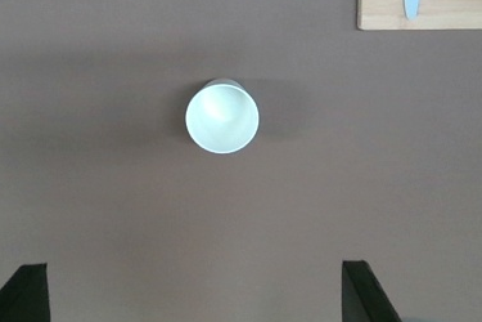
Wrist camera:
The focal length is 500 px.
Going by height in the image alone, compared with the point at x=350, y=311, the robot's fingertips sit higher.
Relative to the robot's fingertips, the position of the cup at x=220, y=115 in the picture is higher.
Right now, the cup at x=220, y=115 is 0.424 m from the gripper tips.
